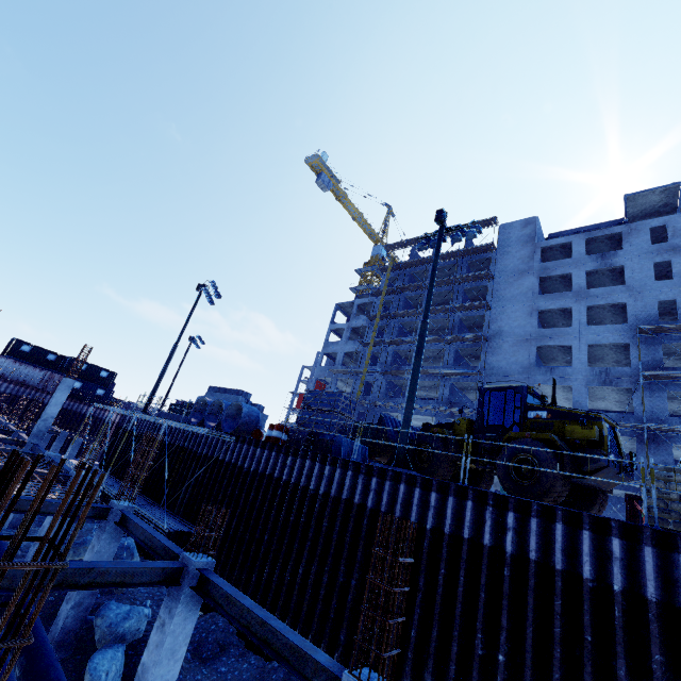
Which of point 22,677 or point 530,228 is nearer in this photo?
point 22,677

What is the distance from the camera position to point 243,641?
11.2 metres

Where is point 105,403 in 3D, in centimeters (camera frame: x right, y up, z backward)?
(-3221, -869, -4675)

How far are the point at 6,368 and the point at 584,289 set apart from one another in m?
62.9

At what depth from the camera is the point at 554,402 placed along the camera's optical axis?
11.9m

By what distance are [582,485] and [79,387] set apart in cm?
5375

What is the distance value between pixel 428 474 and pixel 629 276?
30.9m

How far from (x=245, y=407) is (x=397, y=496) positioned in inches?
398

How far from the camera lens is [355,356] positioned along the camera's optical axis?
50.6 meters

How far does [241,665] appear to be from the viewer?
10.1 meters

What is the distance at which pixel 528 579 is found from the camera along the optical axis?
761 cm

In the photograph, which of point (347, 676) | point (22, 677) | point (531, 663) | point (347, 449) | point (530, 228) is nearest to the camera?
point (347, 676)

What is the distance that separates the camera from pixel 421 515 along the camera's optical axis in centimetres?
966

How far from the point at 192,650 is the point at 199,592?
209 inches

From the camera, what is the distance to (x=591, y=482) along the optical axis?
1012 cm

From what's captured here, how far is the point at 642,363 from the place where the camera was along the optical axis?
90.3 ft

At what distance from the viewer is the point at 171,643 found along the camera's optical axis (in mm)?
7332

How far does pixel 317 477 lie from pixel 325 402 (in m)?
3.38

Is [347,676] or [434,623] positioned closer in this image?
[347,676]

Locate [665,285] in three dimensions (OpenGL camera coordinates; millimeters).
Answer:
(27626, 4657, -28938)

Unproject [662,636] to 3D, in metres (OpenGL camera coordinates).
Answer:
(5.86, -5.40, -6.20)

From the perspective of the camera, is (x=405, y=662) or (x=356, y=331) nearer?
(x=405, y=662)

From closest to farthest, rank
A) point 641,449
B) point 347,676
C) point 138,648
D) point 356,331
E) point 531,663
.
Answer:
point 347,676
point 531,663
point 138,648
point 641,449
point 356,331
